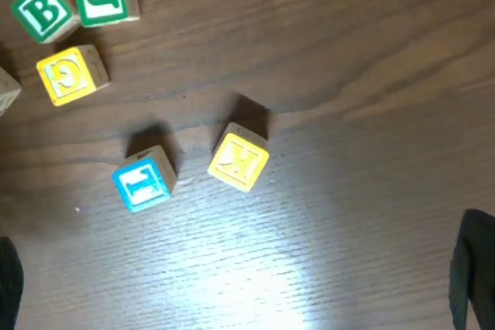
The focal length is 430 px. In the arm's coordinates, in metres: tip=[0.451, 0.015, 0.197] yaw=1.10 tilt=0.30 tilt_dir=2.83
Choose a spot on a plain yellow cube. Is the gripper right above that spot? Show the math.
Plain yellow cube: at (242, 157)
Spot straight below the gripper: (240, 114)
Error right in the picture ~ 0.002 m
Error up in the picture ~ -0.023 m
Picture right, in the arm's axes = (cos(yaw), sin(yaw)) = (cos(1.10), sin(1.10)) = (0.454, 0.891)
Picture up, in the arm's axes = (-sin(yaw), cos(yaw)) = (-0.891, 0.454)
Move = error right * picture right + error up * picture up = 0.002 * (0.454, 0.891) + (-0.023) * (-0.891, 0.454) = (0.021, -0.009) m
Goal = tip + move = (0.451, 0.015) + (0.021, -0.009) = (0.472, 0.006) m
Length of the move = sqrt(0.021**2 + (-0.009)**2) = 0.023 m
Lined up (within 0.02 m)? 0.023 >= 0.02, so no
